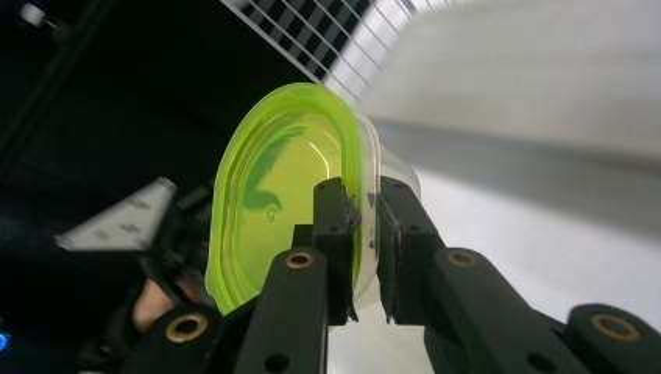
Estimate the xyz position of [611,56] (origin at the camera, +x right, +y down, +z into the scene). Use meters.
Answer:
(0.183, -0.084, 0.218)

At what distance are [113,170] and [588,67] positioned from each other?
3.889 feet

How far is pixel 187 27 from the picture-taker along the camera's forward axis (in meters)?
1.044

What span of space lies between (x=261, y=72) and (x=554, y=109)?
1.098 m

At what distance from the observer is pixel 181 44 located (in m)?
1.057

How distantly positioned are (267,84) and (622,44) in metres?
1.122

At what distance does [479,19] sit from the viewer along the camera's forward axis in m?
0.327

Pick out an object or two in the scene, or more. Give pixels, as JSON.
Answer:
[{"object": "wire rack", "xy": [328, 31]}, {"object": "green tub", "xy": [273, 187]}]

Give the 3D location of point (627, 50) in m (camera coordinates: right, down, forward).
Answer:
(0.188, -0.086, 0.213)

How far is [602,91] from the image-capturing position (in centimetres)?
21.3

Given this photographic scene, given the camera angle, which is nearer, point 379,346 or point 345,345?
point 379,346

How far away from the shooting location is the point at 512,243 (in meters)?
0.225

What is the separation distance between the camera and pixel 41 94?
35.15 inches

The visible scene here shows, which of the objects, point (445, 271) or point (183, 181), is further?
point (183, 181)

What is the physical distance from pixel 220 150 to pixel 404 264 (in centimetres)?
124.6

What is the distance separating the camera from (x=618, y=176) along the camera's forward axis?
7.77 inches

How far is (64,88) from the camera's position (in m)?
0.938

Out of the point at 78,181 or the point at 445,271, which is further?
the point at 78,181
